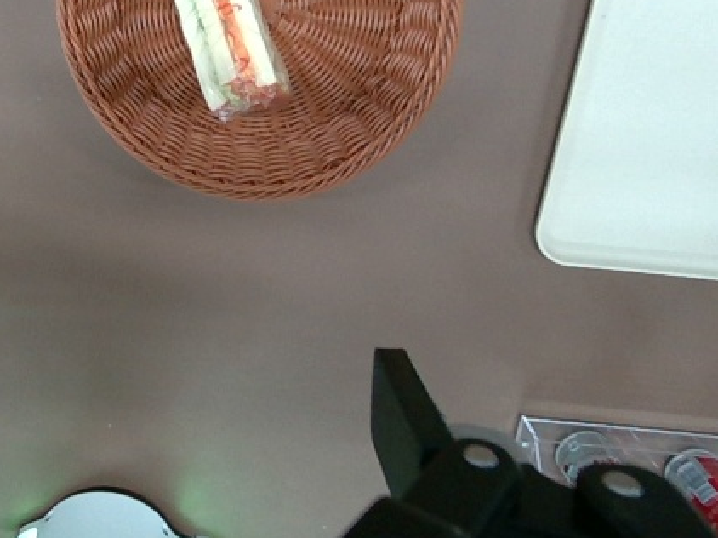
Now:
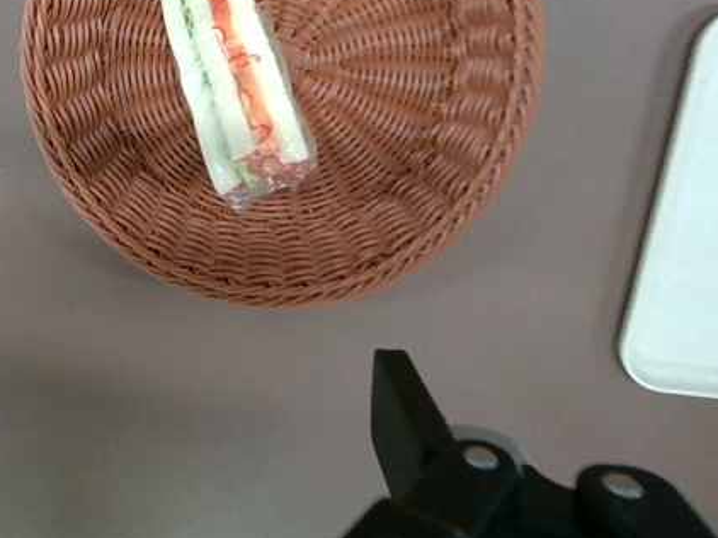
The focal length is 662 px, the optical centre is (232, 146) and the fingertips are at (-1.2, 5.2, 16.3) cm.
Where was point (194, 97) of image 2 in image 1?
[191, 38]
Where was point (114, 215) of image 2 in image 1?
[133, 131]
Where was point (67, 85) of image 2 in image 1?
[92, 29]
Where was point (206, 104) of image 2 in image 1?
[201, 43]
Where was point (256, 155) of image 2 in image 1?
[237, 81]
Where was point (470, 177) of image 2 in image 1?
[409, 97]
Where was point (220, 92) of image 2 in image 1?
[211, 34]
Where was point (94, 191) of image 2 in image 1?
[117, 112]
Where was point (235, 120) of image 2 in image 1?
[222, 54]
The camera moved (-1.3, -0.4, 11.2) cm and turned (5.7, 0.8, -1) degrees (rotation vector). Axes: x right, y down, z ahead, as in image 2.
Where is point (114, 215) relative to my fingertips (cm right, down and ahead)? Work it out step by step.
Same point in image 1: (133, 131)
Lens distortion: small
With the camera's turn undone = (133, 131) rotated by (-5.7, -0.8, 1) degrees = (123, 195)
Shift in y = 195 - 215 = -20 px
Pixels from centre = 195 - 146 = 49 px
Depth = (focal length * move down - pixels from centre * move ahead) / shift = (662 * (-0.4) - 49 * 11.2) / (-20) = (-264.8 - 548.8) / (-20) = -813.6 / (-20) = 40.7 cm
Right of the camera = (x - centre x) * depth / focal length = (114 - 232) * 40.7 / 662 = -7.3 cm
Down from the camera = (y - centre y) * depth / focal length = (215 - 146) * 40.7 / 662 = 4.2 cm
From the fingertips = (right, down, depth) - fingertips = (-7.3, 4.2, 40.7) - (-1.2, 5.2, 16.3) = (-6.1, -1.0, 24.4) cm
Between the fingers? no
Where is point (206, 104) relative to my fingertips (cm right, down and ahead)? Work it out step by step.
Same point in image 1: (201, 43)
Lens distortion: small
With the camera's turn undone = (201, 43) rotated by (-5.7, -0.8, 1) degrees = (193, 109)
Shift in x = 193 - 206 = -13 px
Pixels from centre = 193 - 232 = -39 px
Depth = (focal length * move right - pixels from centre * move ahead) / shift = (662 * (-1.3) - (-39) * 11.2) / (-13) = (-860.6 - (-436.8)) / (-13) = -423.8 / (-13) = 32.6 cm
Right of the camera = (x - centre x) * depth / focal length = (206 - 232) * 32.6 / 662 = -1.3 cm
Down from the camera = (y - centre y) * depth / focal length = (104 - 146) * 32.6 / 662 = -2.1 cm
From the fingertips = (right, down, depth) - fingertips = (-1.3, -2.1, 32.6) - (-1.2, 5.2, 16.3) = (-0.1, -7.3, 16.3) cm
Between the fingers? no
